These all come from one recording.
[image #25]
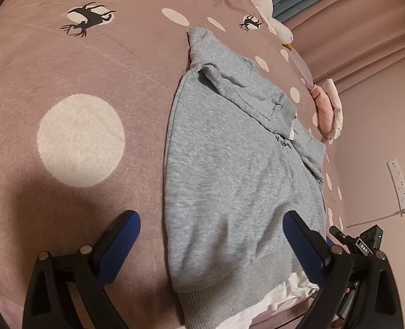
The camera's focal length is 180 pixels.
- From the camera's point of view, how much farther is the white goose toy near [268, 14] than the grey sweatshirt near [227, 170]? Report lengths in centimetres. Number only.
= 43.4
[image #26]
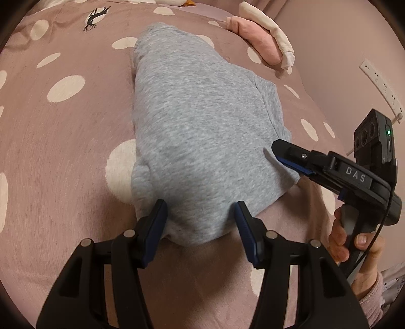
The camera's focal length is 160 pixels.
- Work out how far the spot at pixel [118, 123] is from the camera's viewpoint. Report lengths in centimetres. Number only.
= 14.6
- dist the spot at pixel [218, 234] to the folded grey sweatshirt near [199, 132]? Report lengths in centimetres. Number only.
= 8.1
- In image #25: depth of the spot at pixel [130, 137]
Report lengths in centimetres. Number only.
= 12.5
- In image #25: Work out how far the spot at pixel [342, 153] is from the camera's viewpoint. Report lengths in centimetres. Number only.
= 108.7
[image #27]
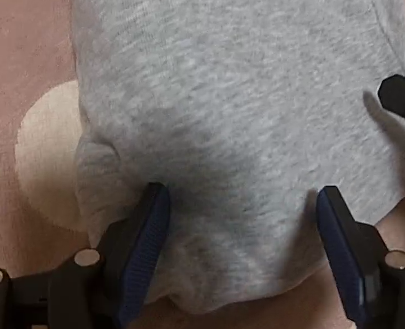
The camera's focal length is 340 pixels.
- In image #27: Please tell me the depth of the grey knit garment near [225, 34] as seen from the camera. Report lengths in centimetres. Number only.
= 11.5
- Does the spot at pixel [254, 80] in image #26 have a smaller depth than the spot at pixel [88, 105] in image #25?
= Nope
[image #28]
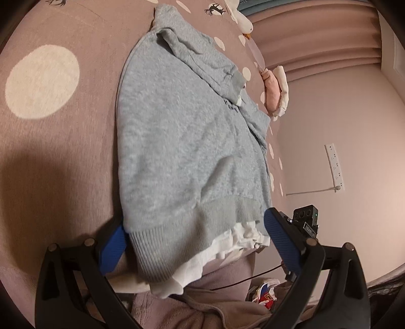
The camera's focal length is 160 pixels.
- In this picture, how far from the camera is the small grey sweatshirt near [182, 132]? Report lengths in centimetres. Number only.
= 16.1
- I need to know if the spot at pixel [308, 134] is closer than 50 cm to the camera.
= Nope
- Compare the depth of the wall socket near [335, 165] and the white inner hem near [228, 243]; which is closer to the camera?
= white inner hem
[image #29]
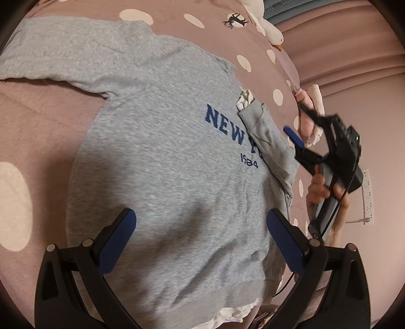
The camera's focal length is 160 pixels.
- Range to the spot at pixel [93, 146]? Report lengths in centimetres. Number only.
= 10.5
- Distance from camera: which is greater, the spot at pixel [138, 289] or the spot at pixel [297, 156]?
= spot at pixel [297, 156]
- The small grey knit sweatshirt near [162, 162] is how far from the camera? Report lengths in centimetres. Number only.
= 14.9
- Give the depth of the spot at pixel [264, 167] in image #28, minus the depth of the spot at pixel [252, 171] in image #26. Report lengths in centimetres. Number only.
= 26.9
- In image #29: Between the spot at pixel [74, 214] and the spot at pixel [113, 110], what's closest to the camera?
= spot at pixel [74, 214]
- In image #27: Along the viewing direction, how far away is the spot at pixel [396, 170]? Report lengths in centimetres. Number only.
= 15.3
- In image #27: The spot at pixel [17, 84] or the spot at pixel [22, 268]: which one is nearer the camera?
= spot at pixel [22, 268]
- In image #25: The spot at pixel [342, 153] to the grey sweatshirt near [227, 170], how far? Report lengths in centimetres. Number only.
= 141.7
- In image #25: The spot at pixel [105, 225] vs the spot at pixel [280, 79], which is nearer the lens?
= spot at pixel [105, 225]
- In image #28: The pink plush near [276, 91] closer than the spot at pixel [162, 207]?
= Nope
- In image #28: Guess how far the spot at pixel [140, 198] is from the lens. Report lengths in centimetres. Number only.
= 9.5
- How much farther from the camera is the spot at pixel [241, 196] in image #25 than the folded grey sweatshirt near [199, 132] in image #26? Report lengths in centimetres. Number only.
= 5.9
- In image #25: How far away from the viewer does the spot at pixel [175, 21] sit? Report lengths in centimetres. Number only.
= 25.1
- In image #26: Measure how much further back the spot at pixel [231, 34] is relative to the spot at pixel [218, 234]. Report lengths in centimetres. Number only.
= 25.2
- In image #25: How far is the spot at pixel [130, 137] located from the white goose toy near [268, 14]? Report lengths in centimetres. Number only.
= 95.6
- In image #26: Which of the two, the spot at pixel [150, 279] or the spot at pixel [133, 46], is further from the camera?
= spot at pixel [133, 46]
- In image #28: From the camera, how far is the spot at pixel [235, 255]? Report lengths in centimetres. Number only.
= 23.4
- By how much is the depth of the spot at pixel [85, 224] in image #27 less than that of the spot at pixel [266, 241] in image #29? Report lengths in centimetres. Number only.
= 12.8
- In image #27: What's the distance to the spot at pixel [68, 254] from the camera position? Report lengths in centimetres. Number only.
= 12.1
